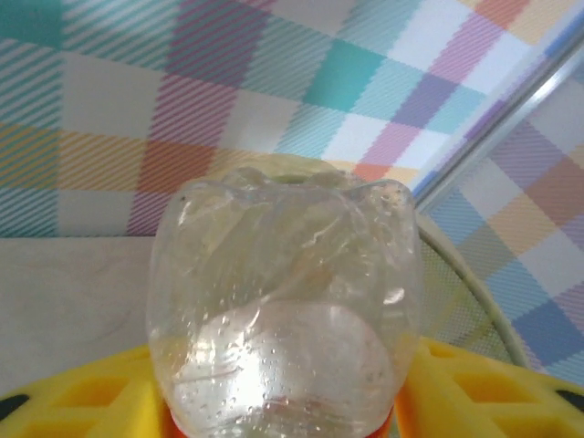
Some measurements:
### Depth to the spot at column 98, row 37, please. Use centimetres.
31.6 centimetres

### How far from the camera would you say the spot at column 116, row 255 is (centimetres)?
48.7 centimetres

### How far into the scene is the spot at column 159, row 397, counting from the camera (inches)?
2.8 inches

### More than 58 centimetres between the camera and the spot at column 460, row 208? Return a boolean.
true

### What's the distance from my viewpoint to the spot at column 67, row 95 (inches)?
13.5 inches

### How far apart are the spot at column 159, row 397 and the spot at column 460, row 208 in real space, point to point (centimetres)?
78.7 centimetres

